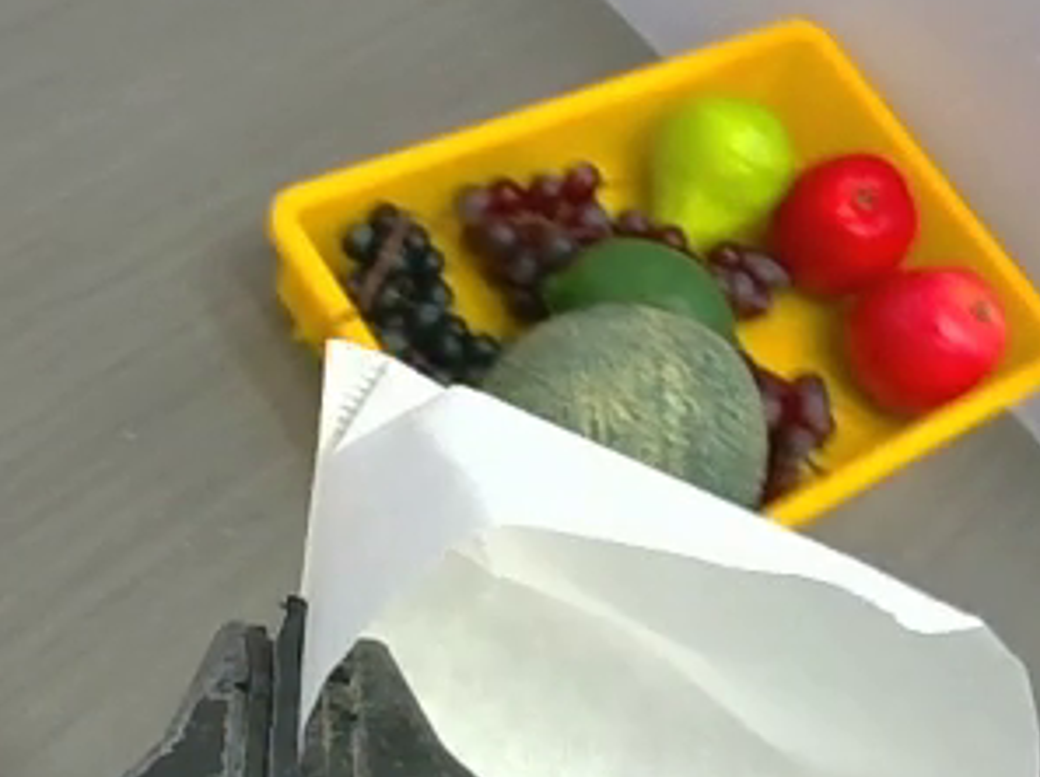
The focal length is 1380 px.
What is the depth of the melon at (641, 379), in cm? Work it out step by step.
True size ≈ 10.1 cm
Edge pixels: (531, 330), (764, 435)
Size in the image = sqrt((764 - 531)^2 + (435 - 330)^2) = 256 px
Distance = focal length * true size / size in the image = 1380 * 10.1 / 256 = 54.4 cm
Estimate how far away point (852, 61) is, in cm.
78.2
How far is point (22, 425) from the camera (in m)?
0.615
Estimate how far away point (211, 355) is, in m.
0.656
